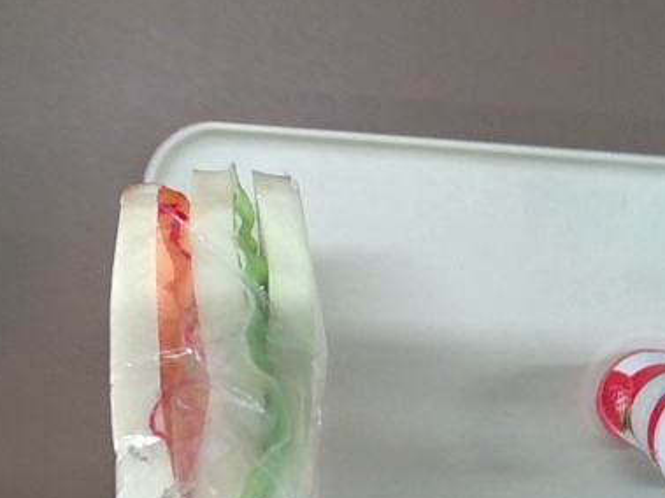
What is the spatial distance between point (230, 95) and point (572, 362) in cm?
21.4

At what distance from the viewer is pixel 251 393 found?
13.6cm

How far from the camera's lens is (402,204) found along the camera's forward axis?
0.338 m

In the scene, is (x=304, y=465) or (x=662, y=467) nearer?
(x=304, y=465)

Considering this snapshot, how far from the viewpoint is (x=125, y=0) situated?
33.0cm

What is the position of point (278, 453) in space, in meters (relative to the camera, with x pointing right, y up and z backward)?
(-0.011, -0.040, -0.129)

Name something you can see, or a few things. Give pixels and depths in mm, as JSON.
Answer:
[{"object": "sandwich", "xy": [216, 423], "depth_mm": 129}]

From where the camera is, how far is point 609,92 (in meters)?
0.342

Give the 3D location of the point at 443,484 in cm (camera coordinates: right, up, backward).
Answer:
(5.7, -12.2, -34.7)

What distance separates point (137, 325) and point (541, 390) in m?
0.255

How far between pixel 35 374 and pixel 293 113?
0.187 metres

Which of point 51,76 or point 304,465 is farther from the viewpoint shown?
point 51,76

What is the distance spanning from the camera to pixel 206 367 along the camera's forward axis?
138mm

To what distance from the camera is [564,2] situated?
33.9 centimetres

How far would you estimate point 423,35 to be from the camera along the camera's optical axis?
13.27 inches

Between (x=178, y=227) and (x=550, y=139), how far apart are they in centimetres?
22.7

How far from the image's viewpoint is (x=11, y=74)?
32.9 centimetres

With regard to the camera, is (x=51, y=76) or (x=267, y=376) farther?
(x=51, y=76)
